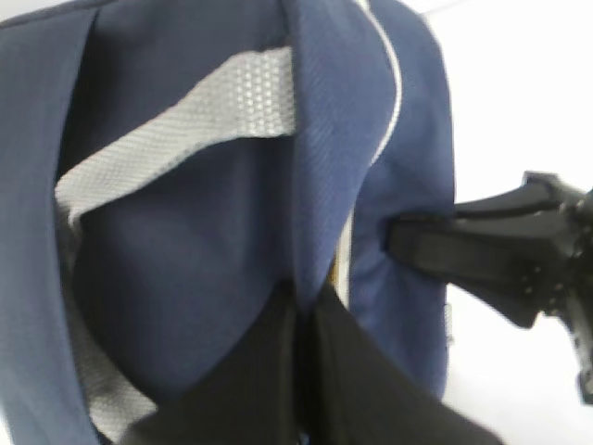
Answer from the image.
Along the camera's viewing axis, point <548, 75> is 25.4 inches out.
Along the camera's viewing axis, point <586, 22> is 23.7 inches out.
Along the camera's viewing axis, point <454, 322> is 31.6 inches out.
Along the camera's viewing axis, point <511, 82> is 26.6 inches out.
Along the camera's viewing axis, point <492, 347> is 30.9 inches out.
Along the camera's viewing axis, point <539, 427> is 31.1 inches out.
